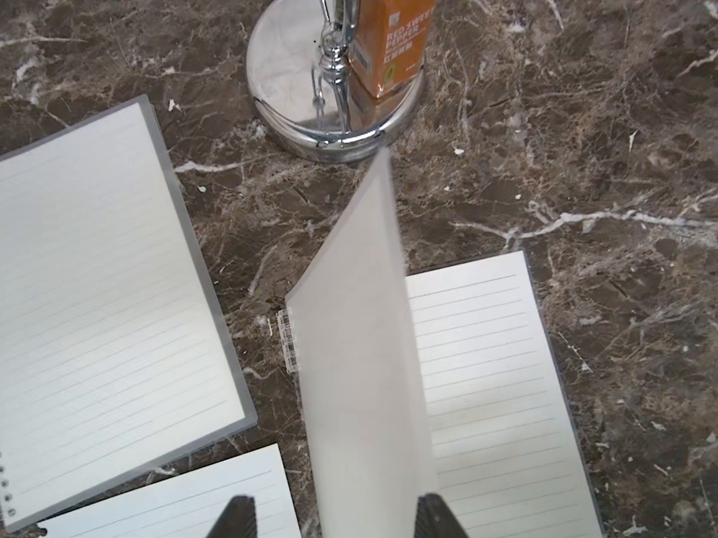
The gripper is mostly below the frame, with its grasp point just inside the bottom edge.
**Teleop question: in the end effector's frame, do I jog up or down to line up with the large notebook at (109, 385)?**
down

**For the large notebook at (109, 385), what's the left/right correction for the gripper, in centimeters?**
left by 16.4 cm

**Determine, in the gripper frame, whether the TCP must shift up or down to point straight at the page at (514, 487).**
down

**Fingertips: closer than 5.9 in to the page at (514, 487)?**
no

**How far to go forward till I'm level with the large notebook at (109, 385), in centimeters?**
about 16.4 cm

